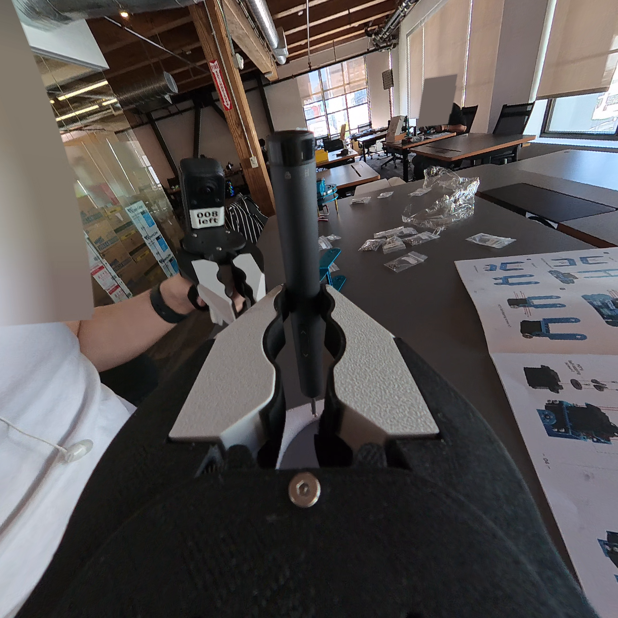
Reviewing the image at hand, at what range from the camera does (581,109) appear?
3448mm

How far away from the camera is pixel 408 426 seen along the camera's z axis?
0.07 metres

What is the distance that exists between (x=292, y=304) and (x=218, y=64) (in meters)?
4.11

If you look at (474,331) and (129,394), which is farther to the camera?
(129,394)

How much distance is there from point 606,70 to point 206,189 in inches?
201.98

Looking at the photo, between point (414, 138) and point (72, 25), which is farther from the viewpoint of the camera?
point (414, 138)

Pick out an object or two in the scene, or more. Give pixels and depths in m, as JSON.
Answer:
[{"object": "electric screwdriver", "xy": [296, 254], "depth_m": 0.110}]

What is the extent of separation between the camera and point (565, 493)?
167 mm

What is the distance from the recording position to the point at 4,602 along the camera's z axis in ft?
0.52

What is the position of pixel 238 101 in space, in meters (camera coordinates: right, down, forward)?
(-0.863, -2.519, 3.154)

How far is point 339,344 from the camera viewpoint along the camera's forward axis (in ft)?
0.32

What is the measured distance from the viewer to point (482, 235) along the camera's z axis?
0.47m

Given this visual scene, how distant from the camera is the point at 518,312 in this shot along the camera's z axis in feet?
0.94

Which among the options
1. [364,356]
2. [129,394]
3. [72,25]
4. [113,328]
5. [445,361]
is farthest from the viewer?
[72,25]

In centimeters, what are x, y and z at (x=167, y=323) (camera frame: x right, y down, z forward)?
(-21.5, 2.2, 39.4)

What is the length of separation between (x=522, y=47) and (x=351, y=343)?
611.4 centimetres

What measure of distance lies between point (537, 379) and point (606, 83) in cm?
501.8

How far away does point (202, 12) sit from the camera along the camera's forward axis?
273.1 cm
